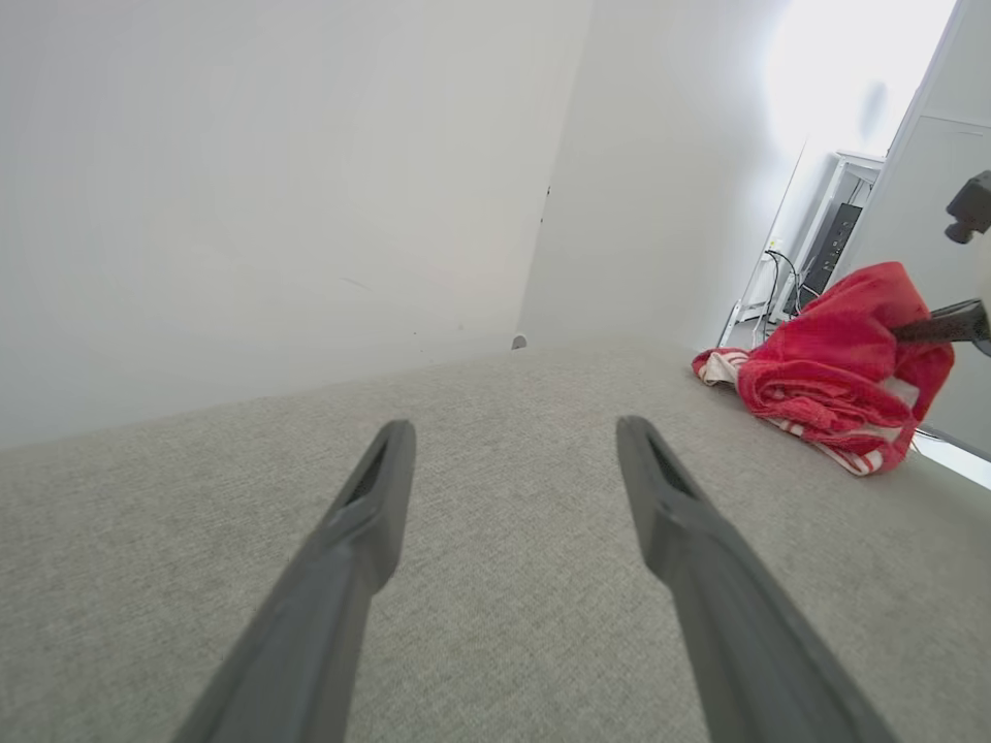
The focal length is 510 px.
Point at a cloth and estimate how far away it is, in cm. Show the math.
Position in the image: (843, 385)
Edge pixels: (799, 315), (881, 470)
Size in pixels = sqrt((881 - 799)^2 + (470 - 315)^2) = 175 px
True size: about 13.5 cm
Distance = focal length * true size / size in pixels = 510 * 13.5 / 175 = 39.3 cm
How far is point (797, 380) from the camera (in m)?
0.402
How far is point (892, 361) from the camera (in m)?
0.387
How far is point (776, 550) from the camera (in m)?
0.250
